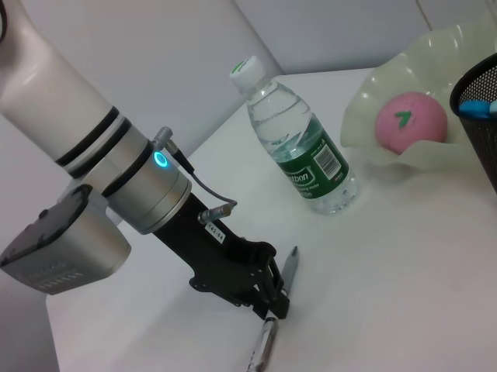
> How wide does the hand have to open to take the bottle?
approx. 6 centimetres
